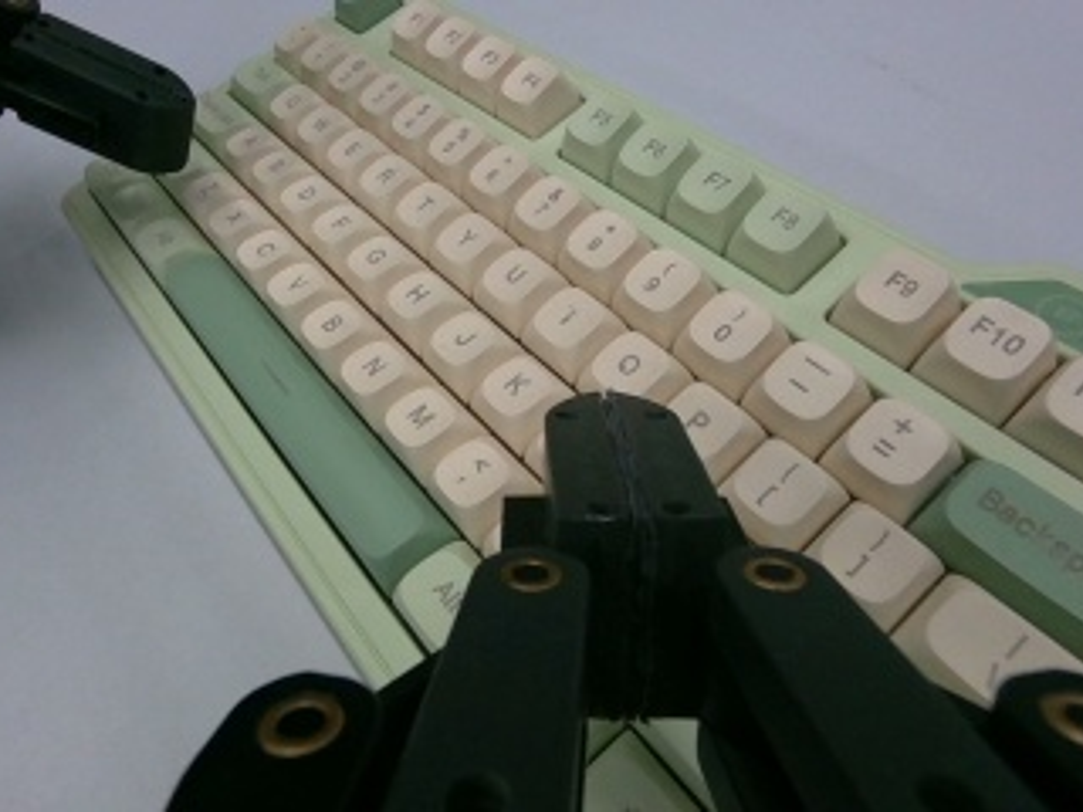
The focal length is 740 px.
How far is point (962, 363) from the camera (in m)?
0.13
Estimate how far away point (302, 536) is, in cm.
15.2
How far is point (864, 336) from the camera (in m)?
0.14
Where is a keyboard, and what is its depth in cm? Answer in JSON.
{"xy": [448, 241], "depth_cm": 18.1}
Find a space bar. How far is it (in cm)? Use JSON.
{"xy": [394, 529], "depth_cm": 14.2}
